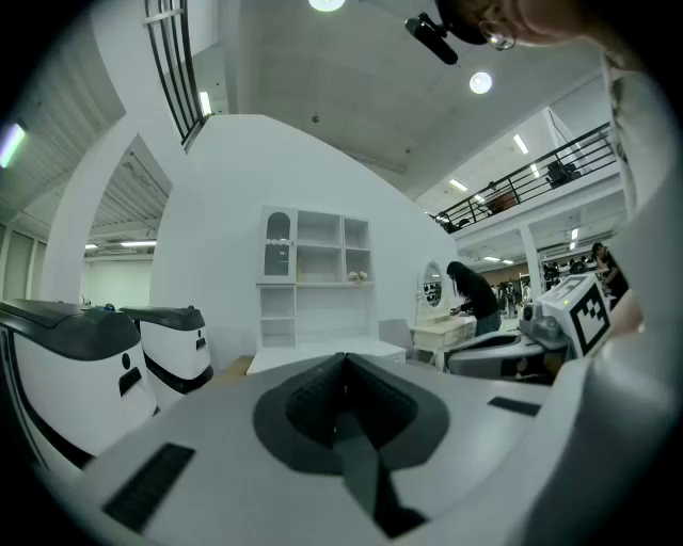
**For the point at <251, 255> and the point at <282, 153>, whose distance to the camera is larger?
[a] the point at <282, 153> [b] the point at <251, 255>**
a

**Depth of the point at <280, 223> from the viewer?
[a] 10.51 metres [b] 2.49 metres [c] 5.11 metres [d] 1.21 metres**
d

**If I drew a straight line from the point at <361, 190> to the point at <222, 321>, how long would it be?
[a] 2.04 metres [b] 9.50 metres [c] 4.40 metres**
a

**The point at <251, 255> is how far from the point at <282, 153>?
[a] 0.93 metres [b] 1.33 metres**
b

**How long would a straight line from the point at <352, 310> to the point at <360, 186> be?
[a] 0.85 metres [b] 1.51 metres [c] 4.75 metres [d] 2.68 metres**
b

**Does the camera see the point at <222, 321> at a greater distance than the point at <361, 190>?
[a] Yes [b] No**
b

